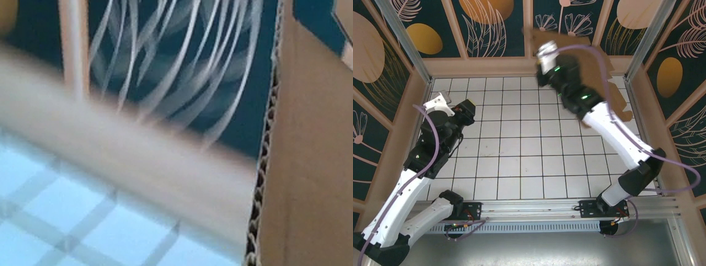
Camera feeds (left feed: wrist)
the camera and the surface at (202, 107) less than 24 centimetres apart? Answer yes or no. no
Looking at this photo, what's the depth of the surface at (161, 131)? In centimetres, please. about 62.7 centimetres
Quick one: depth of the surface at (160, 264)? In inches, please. about 23.5 inches
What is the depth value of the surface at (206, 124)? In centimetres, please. about 58.1 centimetres
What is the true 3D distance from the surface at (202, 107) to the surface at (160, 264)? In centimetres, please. about 19.7 centimetres
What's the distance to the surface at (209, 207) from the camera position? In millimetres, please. about 653 millimetres
